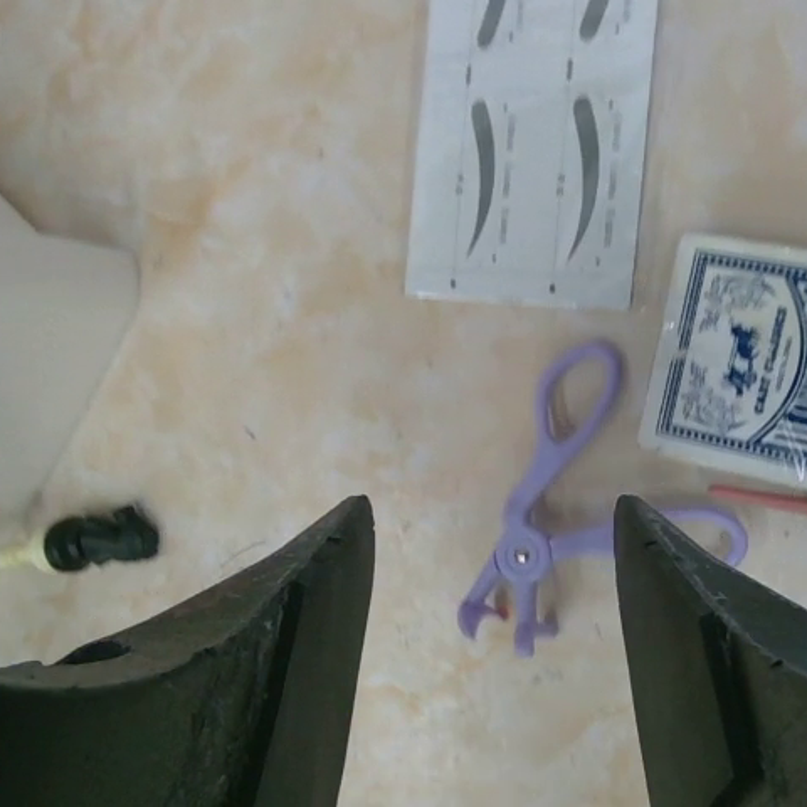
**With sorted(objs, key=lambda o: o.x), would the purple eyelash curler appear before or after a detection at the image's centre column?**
after

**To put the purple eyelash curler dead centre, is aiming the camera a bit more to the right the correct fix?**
yes

